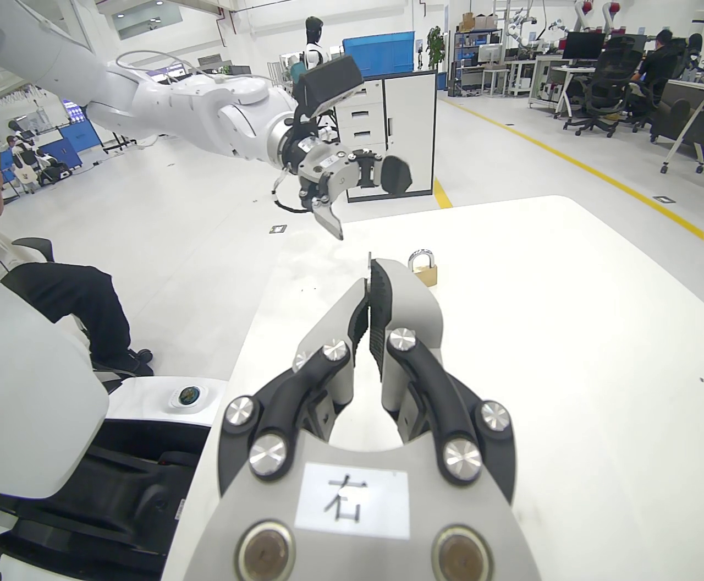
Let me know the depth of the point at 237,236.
193.2 cm from the camera.
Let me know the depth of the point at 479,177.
233.8 cm from the camera.
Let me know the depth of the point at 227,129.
35.0 cm from the camera.
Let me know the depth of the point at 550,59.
363.6 cm from the camera.
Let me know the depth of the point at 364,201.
221.0 cm from the camera.
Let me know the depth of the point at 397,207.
201.4 cm from the camera.
